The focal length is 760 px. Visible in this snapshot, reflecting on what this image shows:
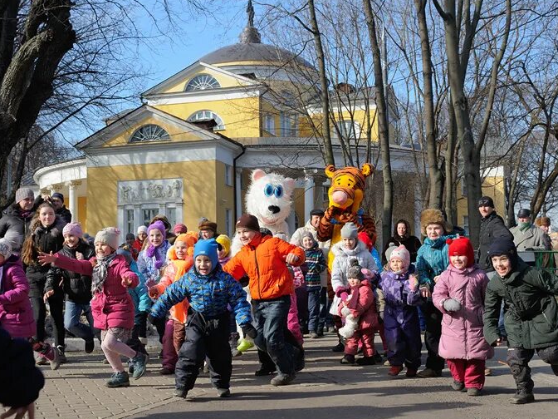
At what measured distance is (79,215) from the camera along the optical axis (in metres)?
47.8

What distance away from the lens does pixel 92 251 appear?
29.4ft

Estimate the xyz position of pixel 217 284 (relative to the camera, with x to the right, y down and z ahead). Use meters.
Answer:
(-0.56, 0.68, 6.92)

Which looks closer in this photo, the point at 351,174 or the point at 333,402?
the point at 333,402

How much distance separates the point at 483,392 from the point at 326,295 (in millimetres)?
5911

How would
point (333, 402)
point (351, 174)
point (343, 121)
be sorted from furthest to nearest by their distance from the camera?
point (343, 121) → point (351, 174) → point (333, 402)

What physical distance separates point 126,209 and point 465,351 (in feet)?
121

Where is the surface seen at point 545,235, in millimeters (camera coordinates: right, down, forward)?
(4790, 471, 13614)

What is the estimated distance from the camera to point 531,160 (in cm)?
4312

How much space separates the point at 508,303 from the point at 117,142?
123 ft

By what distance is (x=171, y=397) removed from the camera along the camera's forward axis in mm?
6936

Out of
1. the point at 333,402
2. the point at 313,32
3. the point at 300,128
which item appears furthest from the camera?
the point at 300,128

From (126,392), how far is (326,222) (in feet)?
13.8

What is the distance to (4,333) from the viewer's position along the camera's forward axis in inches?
115

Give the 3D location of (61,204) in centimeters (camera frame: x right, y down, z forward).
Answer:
(-311, -8, 1088)

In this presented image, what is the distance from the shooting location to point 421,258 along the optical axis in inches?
330

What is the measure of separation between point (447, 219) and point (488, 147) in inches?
820

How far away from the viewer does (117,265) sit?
758cm

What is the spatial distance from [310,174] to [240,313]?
104 ft

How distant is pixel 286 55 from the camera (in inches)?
1062

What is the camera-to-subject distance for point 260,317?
25.2 feet

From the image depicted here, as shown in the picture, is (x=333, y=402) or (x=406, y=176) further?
(x=406, y=176)

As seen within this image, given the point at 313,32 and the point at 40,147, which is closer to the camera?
the point at 313,32
